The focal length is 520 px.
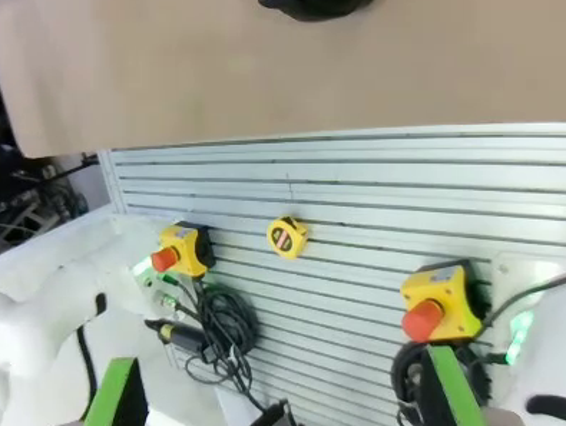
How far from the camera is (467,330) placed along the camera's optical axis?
0.565 metres

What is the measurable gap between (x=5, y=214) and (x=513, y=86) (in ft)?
11.534

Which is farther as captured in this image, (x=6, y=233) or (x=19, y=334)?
(x=6, y=233)

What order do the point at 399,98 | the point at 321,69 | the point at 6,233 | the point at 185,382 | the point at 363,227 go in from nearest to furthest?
the point at 399,98 < the point at 321,69 < the point at 363,227 < the point at 185,382 < the point at 6,233

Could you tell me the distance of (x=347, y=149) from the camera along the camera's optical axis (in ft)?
2.139

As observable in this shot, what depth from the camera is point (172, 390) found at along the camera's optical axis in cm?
121.8

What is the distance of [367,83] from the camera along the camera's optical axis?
0.436 meters

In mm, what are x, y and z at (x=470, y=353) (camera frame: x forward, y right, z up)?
(625, 242, -180)

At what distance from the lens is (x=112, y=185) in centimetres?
107.1

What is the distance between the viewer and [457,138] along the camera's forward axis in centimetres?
54.6

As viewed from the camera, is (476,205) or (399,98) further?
(476,205)

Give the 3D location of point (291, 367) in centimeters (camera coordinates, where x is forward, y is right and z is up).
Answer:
(91.5, 1.6, -27.9)

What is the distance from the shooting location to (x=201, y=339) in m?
1.032

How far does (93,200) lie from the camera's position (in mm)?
3040

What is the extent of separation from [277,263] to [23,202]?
119.36 inches

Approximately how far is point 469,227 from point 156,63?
419 millimetres

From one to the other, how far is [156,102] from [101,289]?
0.428m

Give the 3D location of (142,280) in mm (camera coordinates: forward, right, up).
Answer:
(947, -263, -126)

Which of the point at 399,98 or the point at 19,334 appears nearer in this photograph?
the point at 399,98

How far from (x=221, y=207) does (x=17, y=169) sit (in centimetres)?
205.5

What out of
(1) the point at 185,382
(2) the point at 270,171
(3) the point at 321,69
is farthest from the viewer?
(1) the point at 185,382

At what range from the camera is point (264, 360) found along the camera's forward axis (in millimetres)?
956

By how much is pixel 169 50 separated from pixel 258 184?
0.266 metres
